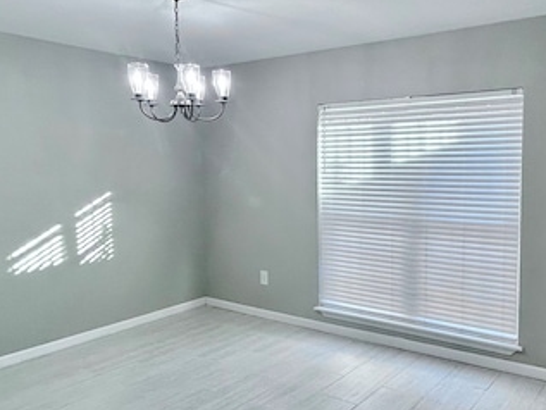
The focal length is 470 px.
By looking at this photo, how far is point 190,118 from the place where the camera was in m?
3.10

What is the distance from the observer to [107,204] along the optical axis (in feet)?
14.1

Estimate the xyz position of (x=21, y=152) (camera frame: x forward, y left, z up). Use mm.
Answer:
(3860, 1739, 374)

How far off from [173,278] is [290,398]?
85.9 inches

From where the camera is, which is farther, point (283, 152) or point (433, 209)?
point (283, 152)

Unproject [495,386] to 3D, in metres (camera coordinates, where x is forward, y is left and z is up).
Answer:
(2.79, -1.43, -1.17)

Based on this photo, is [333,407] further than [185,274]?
No

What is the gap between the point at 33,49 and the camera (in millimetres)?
3877

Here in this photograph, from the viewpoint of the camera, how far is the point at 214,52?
417cm

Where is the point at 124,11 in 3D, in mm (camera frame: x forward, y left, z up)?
(3101, 843, 1162)

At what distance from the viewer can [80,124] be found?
412cm

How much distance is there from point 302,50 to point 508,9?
1.76 m

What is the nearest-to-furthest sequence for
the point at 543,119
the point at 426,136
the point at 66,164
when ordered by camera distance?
the point at 543,119 < the point at 426,136 < the point at 66,164

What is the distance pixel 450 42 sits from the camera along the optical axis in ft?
10.2

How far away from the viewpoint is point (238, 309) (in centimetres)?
473

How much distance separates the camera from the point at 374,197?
3.63m

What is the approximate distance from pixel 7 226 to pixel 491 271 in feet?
11.2

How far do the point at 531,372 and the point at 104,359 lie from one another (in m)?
3.02

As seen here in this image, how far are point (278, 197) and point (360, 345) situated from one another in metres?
1.47

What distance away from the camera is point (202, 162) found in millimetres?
4922

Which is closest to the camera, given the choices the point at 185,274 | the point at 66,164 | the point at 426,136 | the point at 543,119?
the point at 543,119

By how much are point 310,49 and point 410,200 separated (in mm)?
1500

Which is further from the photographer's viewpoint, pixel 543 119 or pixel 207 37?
pixel 207 37
